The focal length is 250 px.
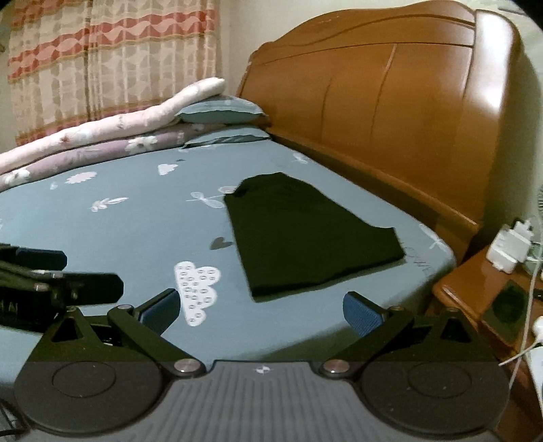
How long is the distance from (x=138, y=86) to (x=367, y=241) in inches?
103.40

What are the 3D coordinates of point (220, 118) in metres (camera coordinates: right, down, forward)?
(-0.210, -0.558, 1.146)

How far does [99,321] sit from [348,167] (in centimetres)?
75.0

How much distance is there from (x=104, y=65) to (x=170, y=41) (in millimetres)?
721

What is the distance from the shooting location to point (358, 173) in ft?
2.228

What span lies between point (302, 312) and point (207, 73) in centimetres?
261.1

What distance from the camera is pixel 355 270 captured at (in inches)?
14.36

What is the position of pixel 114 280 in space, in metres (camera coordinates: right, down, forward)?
(-0.086, 0.029, 0.126)

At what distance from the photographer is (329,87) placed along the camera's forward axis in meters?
0.773

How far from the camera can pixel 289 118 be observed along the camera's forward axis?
1040mm

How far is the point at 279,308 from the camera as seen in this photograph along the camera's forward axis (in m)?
0.324

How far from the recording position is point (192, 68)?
214.9 cm

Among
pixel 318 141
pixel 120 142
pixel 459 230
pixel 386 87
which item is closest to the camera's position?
pixel 459 230

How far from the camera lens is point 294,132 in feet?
3.342

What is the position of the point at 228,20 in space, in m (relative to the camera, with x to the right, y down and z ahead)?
(-0.378, -2.287, 2.011)

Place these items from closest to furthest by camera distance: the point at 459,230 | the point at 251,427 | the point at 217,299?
1. the point at 251,427
2. the point at 217,299
3. the point at 459,230

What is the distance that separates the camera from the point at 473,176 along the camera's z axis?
362 millimetres

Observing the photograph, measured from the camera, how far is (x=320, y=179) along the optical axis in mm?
734

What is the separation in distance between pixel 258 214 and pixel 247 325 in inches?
8.93

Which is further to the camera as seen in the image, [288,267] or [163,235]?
[163,235]

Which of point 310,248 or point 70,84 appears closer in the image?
point 310,248

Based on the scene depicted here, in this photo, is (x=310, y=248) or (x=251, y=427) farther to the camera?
(x=310, y=248)

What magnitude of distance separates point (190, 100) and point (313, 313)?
43.84 inches
